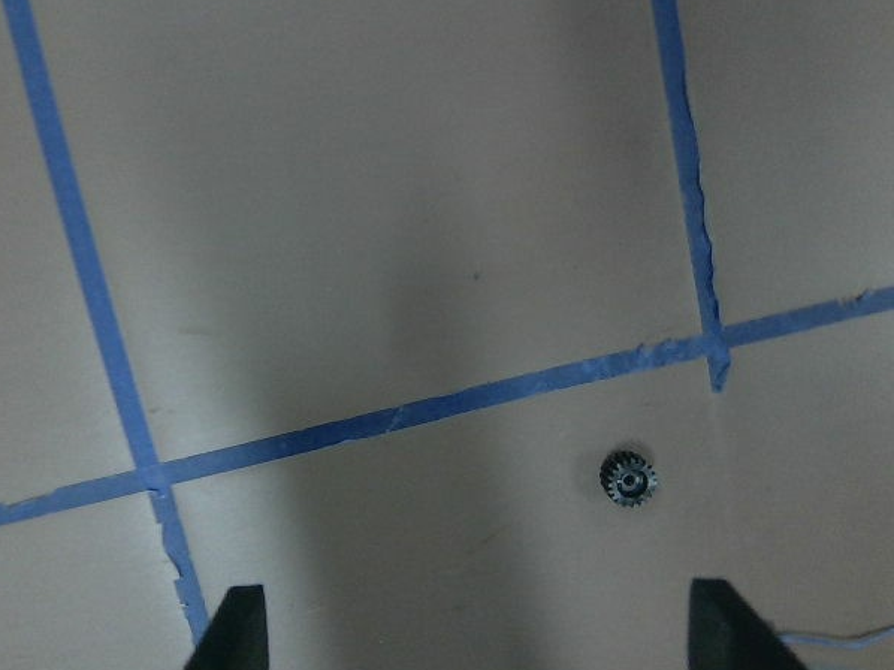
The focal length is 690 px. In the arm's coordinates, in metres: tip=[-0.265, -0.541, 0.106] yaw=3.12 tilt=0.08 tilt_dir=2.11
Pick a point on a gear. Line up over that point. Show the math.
Gear: pixel (630, 480)
Where the gripper would land: (439, 446)
Offset right in the image ≈ 0.075 m
Offset up in the image ≈ -0.015 m
Image right, in the arm's axes = (cos(yaw), sin(yaw)) = (cos(3.12), sin(3.12)) = (-1.000, 0.022)
Image up, in the arm's axes = (-sin(yaw), cos(yaw)) = (-0.022, -1.000)
Move = offset right · image right + offset up · image up = 0.075 · (-1.000, 0.022) + (-0.015) · (-0.022, -1.000) = (-0.075, 0.017) m
Goal = tip + move = (-0.265, -0.541) + (-0.075, 0.017) = (-0.340, -0.524) m
Length of the move = √((-0.075)² + 0.017²) = 0.077 m
Lined up to begin with (within 0.02 m)? 0.077 ≥ 0.02, so no
